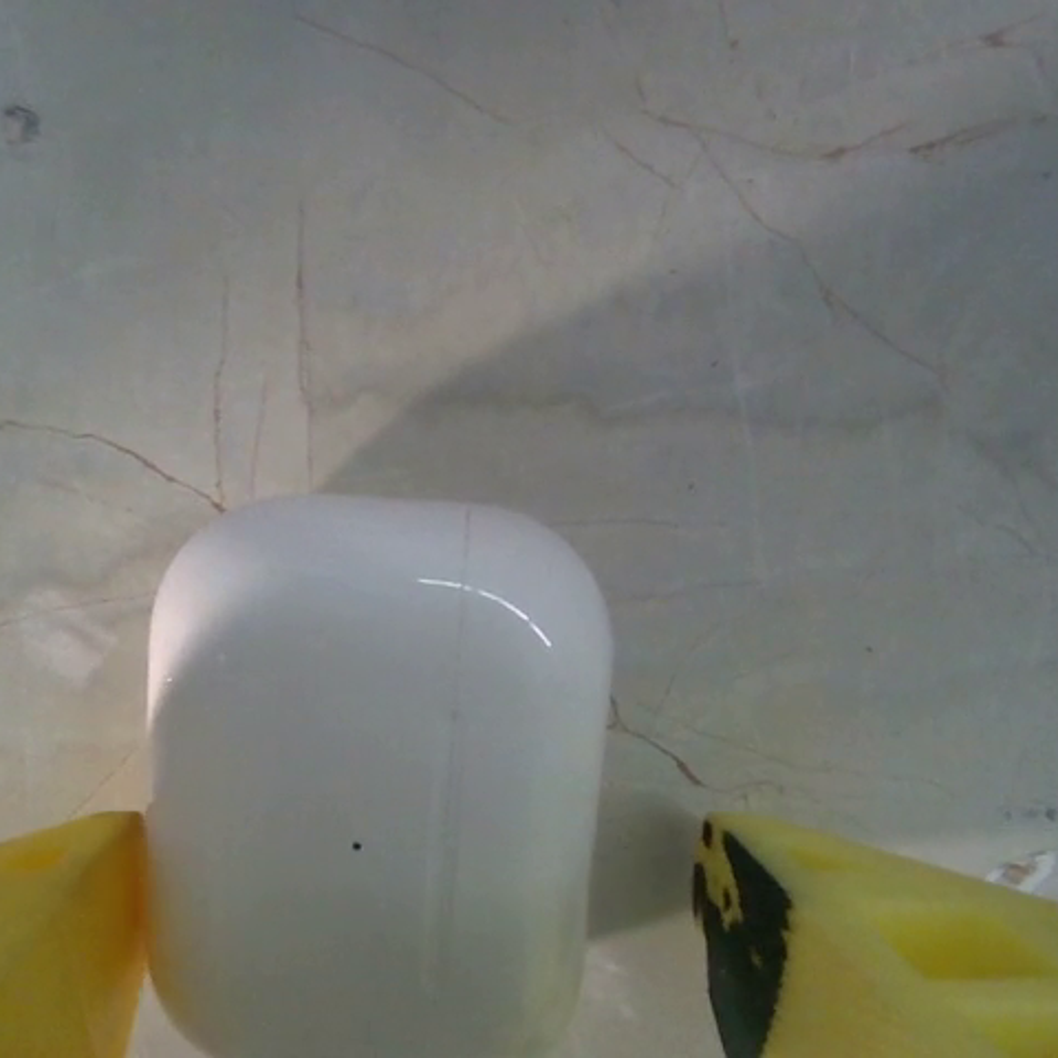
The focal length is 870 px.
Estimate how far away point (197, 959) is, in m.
0.081
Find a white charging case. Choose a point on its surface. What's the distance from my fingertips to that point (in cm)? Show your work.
Where the fingertips would meet: pixel (424, 858), depth ≈ 9.3 cm
White charging case: pixel (380, 673), depth ≈ 7.4 cm
Ahead = object depth - fingertip depth = 7.4 - 9.3 = -1.9 cm
Right of the fingertips ≈ -0.4 cm
Down from the fingertips ≈ -2.3 cm
Straight-line distance = √(ahead² + right² + down²) = √((-1.9)² + (-0.4)² + (-2.3)²) = 3.0 cm
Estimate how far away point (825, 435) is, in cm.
9.1
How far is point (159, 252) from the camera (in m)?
0.092
